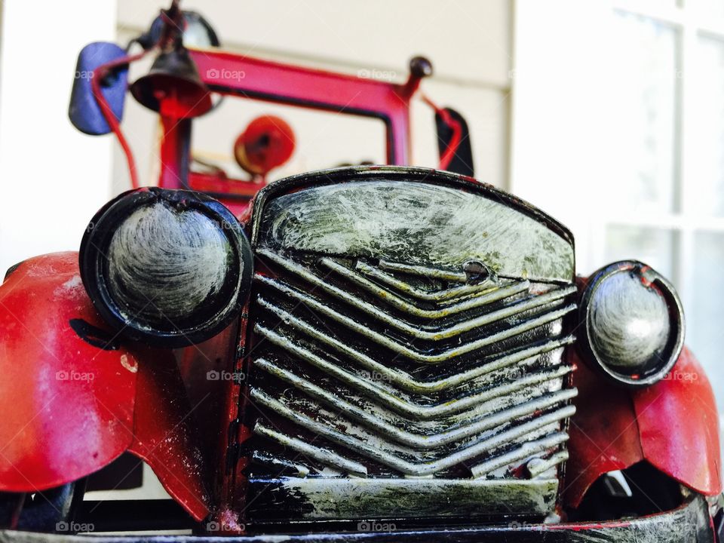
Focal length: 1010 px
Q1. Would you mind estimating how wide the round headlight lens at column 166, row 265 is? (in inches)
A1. Roughly 1.0 in.

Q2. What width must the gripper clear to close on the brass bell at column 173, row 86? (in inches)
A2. Roughly 0.6 in.

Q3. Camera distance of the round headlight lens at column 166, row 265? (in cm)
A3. The round headlight lens at column 166, row 265 sits about 14.7 cm away.

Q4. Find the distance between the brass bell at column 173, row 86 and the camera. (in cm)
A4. Around 22.6 cm.

